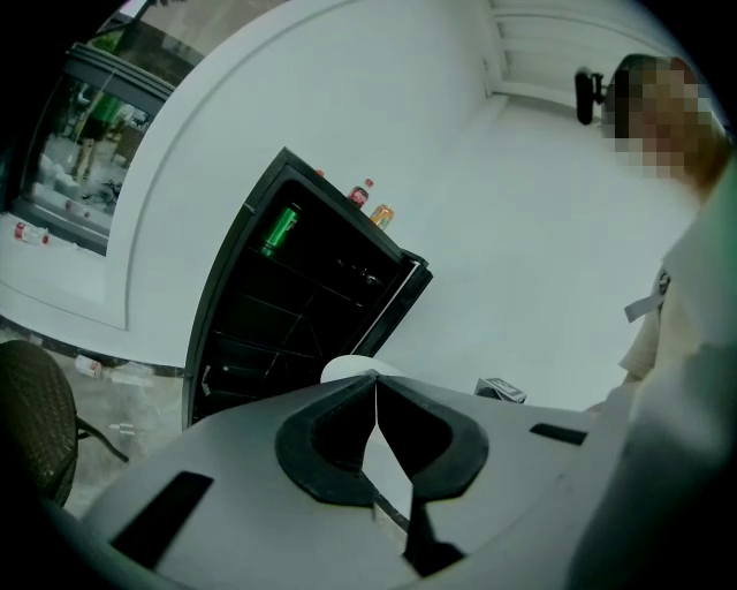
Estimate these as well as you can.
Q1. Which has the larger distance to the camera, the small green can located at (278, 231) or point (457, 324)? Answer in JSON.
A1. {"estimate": "point (457, 324)"}

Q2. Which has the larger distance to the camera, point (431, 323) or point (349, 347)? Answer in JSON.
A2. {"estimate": "point (431, 323)"}

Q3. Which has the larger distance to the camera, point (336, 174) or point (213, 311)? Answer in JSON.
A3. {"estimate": "point (336, 174)"}

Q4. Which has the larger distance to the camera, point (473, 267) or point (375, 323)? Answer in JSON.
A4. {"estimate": "point (473, 267)"}

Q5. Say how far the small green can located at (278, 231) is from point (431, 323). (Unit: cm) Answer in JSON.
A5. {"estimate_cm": 61.8}

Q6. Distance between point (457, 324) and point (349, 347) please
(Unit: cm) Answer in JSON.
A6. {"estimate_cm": 44.1}

